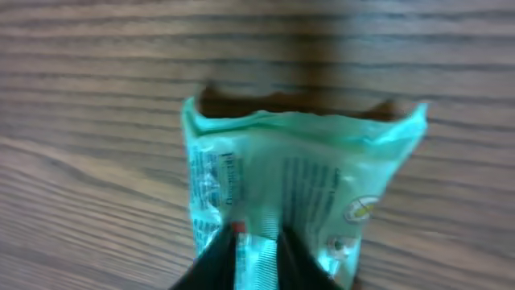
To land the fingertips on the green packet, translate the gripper 0.01 m right, 0.03 m up and 0.01 m forward.
